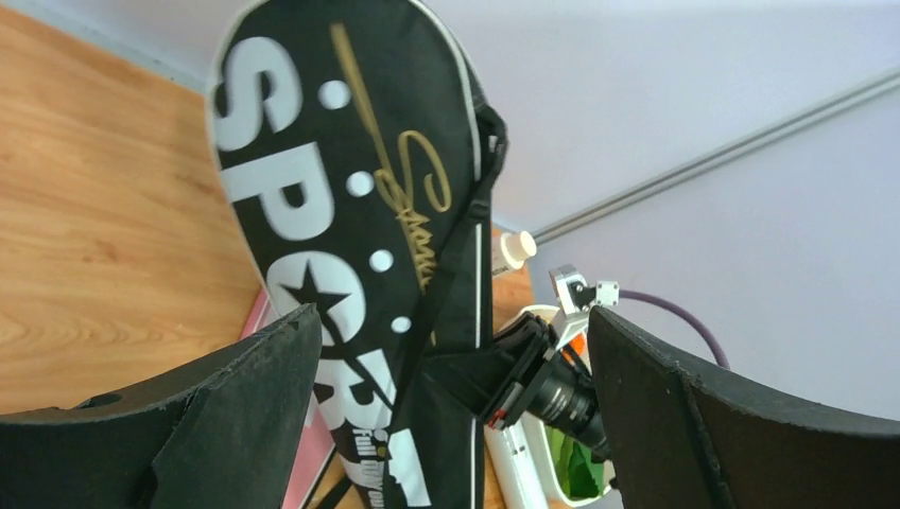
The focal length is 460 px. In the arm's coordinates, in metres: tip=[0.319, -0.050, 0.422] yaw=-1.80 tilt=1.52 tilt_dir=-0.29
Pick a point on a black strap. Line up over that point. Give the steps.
Black strap: pixel (491, 127)
Going straight down, the gripper lands at: (95, 466)
Gap right in the image ~ 0.103 m
Gap up in the image ~ 0.228 m
Image right, in the arm's axes = (cos(yaw), sin(yaw)) = (cos(-1.80), sin(-1.80)) = (-0.227, -0.974)
Image up, in the arm's axes = (-sin(yaw), cos(yaw)) = (0.974, -0.227)
Move = gap right * image right + gap up * image up = 0.103 * (-0.227, -0.974) + 0.228 * (0.974, -0.227) = (0.199, -0.152) m
Target = tip + move = (0.319, -0.050) + (0.199, -0.152) = (0.518, -0.202) m
Distance to move = sqrt(0.199**2 + (-0.152)**2) = 0.250 m
Lined up before the move (within 0.02 m)? 0.250 >= 0.02, so no
